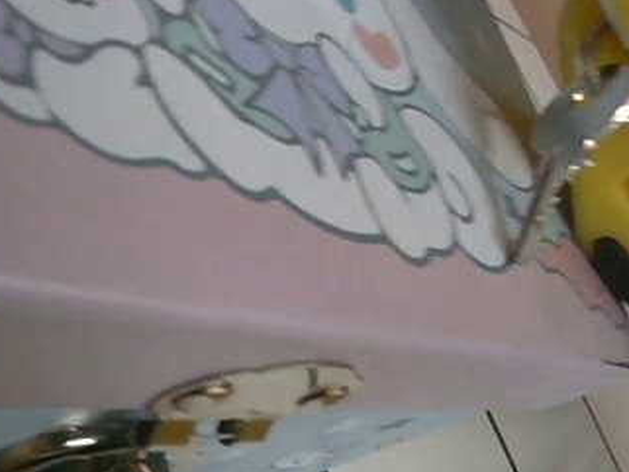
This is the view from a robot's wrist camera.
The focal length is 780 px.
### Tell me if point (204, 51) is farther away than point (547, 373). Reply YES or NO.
NO

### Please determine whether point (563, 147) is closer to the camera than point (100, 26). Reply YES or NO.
NO

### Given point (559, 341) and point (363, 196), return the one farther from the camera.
point (559, 341)

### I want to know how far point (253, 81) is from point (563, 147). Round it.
0.06 m

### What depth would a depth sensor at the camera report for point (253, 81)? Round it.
0.07 m

